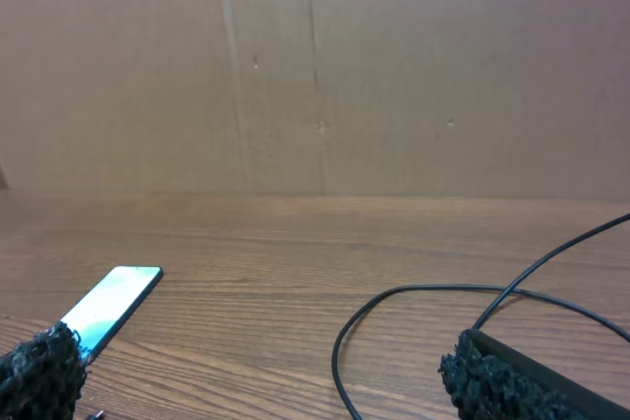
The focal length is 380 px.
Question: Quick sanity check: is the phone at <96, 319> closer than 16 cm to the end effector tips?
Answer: No.

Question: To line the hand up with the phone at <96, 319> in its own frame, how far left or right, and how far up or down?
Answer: Left 19.4 cm and down 20.9 cm.

